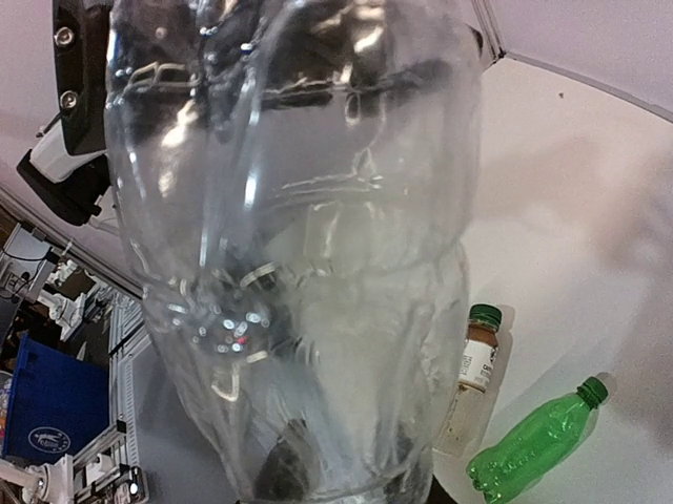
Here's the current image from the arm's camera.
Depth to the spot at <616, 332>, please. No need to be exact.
Its depth is about 313 millimeters.
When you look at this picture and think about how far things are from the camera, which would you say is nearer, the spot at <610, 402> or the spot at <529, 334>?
The spot at <610, 402> is in front.
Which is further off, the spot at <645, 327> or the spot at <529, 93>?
Probably the spot at <529, 93>.
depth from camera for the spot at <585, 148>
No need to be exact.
That's 455 millimeters.
